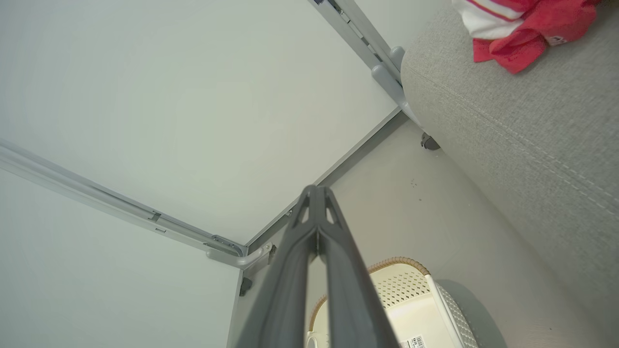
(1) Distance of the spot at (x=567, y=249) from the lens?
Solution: 18.3 cm.
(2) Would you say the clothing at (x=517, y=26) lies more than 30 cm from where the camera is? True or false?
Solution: False.
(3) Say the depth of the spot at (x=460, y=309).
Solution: 43.8 cm.
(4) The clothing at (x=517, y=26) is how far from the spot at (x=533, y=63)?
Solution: 3.6 cm.
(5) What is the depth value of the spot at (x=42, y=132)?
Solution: 74.1 cm.
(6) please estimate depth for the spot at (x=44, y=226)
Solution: 67.9 cm.
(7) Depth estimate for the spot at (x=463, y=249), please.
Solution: 49.0 cm.
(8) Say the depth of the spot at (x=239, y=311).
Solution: 102.5 cm.
